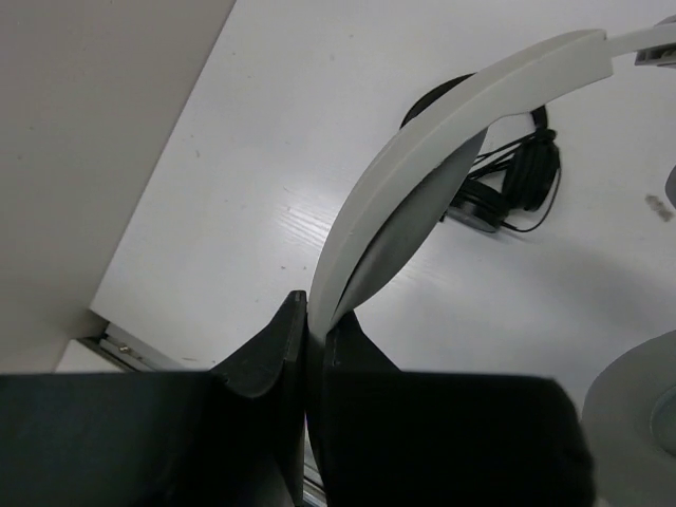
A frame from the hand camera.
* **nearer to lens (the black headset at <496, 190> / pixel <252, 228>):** black headset at <496, 190>
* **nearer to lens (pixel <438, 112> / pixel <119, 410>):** pixel <119, 410>
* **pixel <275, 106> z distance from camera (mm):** 505
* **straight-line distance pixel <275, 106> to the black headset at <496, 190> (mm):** 282
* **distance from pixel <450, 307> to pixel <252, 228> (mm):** 244
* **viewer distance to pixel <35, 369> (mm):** 493
